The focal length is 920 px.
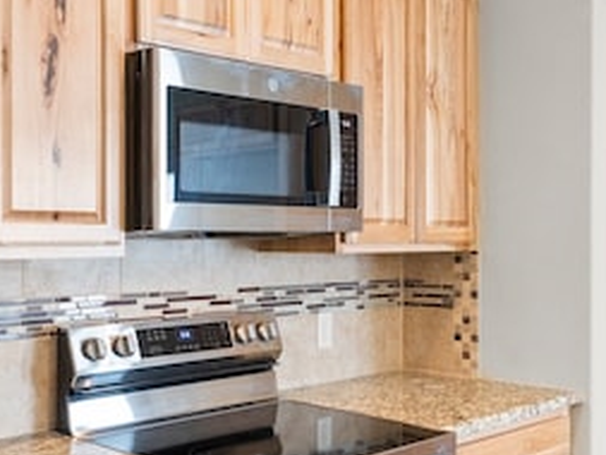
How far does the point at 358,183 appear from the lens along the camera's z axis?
254 centimetres

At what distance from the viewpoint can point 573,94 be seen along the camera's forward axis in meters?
3.01

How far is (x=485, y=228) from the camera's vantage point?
3160 millimetres

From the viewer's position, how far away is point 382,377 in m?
3.18

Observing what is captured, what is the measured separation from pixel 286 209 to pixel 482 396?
0.95 meters

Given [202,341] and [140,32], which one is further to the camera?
[202,341]

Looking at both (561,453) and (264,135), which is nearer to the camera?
(264,135)

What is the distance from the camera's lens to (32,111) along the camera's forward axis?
177 centimetres

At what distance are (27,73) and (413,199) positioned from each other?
1388 millimetres

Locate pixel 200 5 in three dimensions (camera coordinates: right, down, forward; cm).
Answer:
(-24, -51, 213)

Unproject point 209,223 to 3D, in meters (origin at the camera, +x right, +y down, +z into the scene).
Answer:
(-0.21, -0.01, 2.07)

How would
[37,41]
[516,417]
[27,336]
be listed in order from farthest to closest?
[516,417]
[27,336]
[37,41]

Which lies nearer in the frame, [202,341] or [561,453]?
[202,341]

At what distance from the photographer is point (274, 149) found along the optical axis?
2287 mm

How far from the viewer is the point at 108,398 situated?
7.26ft

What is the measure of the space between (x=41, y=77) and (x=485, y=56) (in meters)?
1.78

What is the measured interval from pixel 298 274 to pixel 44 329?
990mm

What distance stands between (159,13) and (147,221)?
0.47 m

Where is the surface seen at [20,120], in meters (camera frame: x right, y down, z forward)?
(-0.55, -0.21, 1.75)

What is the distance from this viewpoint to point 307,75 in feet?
7.85

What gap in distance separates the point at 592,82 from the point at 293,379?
50.0 inches

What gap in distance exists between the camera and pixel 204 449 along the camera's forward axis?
2113mm

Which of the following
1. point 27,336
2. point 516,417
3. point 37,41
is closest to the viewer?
point 37,41
